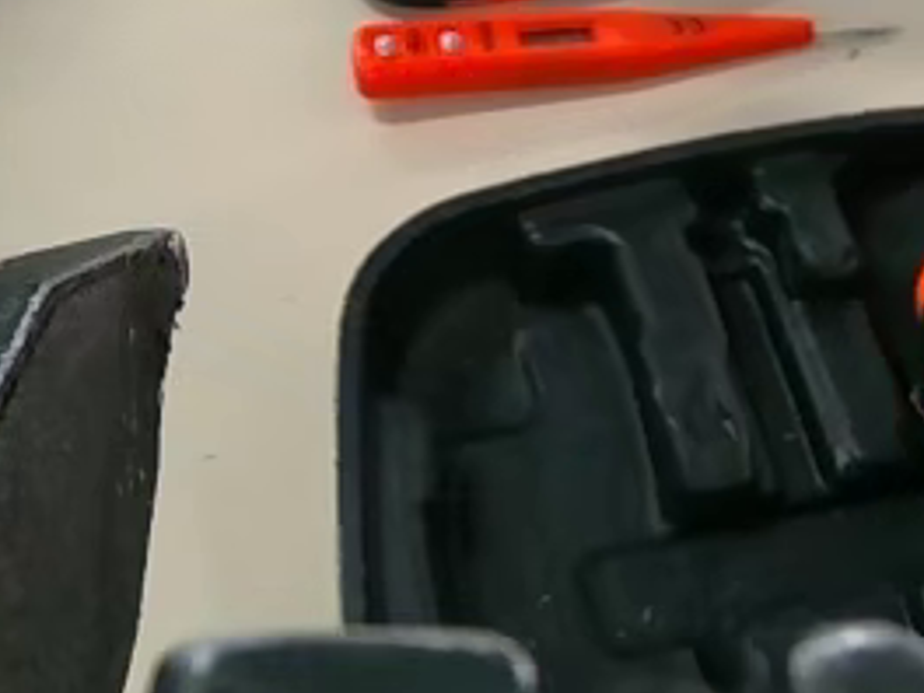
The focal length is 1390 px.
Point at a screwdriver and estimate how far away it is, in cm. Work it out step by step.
Position in the image: (547, 50)
Edge pixels: (354, 63), (885, 28)
Size in the image = sqrt((885 - 354)**2 + (63 - 28)**2) = 532 px
Actual size ~ 13.0 cm
Distance = focal length * actual size / size in the image = 1390 * 13.0 / 532 = 34.0 cm
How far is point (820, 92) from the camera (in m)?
0.329
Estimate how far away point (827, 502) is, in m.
0.234
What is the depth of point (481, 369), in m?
0.261
